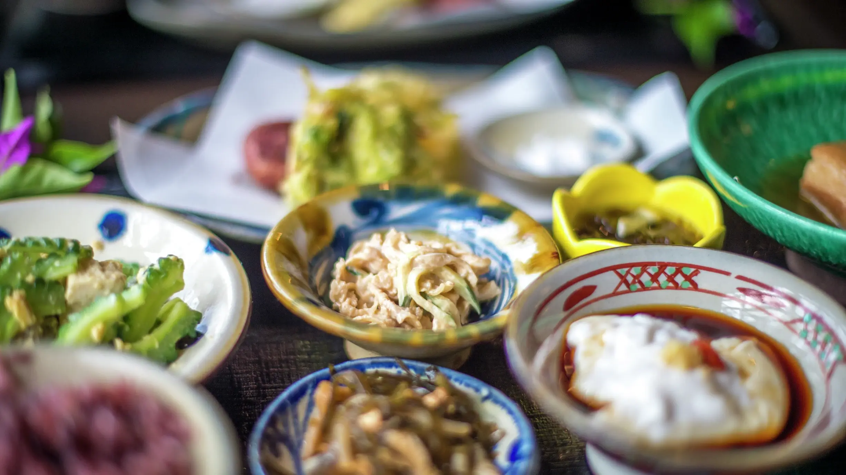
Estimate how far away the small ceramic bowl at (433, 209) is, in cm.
63.5
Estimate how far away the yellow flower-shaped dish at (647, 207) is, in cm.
66.6
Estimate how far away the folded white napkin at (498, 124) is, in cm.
79.0
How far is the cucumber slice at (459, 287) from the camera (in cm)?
61.2
